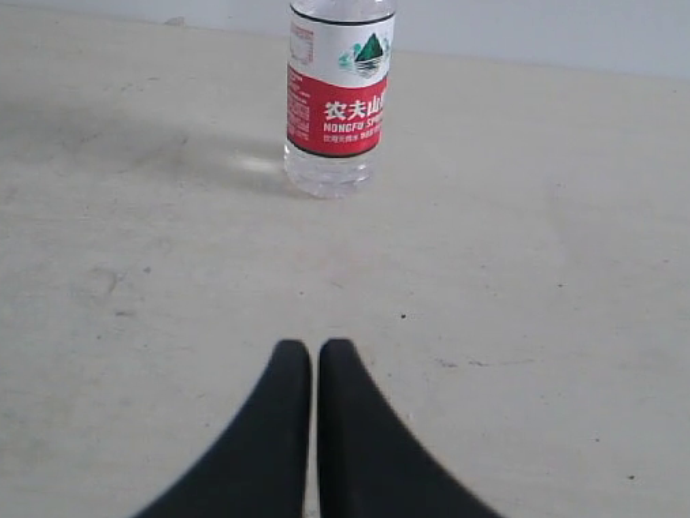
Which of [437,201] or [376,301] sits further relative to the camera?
[437,201]

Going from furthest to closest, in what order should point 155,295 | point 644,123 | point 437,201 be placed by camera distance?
point 644,123 → point 437,201 → point 155,295

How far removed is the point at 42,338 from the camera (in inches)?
13.54

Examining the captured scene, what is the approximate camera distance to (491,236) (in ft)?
1.433

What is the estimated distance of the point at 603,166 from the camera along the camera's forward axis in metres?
0.514

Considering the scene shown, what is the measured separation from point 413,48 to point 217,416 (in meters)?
0.455

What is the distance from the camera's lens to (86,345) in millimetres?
342

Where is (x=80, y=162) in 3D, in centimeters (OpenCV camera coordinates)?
(-18.6, -6.8, 46.6)

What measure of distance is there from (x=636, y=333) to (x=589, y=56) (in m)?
0.356

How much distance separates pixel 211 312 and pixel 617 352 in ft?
0.715

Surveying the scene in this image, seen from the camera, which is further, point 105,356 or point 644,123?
point 644,123

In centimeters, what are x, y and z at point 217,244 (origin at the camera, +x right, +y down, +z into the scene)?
(-7.8, -0.9, 40.9)

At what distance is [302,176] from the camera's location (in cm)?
44.7

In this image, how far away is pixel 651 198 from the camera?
1.595ft

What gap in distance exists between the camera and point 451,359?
0.355 meters

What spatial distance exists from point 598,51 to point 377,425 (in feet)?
2.080

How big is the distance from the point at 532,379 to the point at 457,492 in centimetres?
29.0

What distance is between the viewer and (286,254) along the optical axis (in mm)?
408

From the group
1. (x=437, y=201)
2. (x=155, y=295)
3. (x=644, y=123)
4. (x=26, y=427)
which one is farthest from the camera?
(x=644, y=123)

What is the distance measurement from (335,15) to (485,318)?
19.0cm

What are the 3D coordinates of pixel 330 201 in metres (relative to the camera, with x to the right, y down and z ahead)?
(-0.010, -0.039, 0.453)

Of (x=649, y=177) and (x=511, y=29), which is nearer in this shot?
(x=649, y=177)

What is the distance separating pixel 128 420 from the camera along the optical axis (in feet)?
1.022
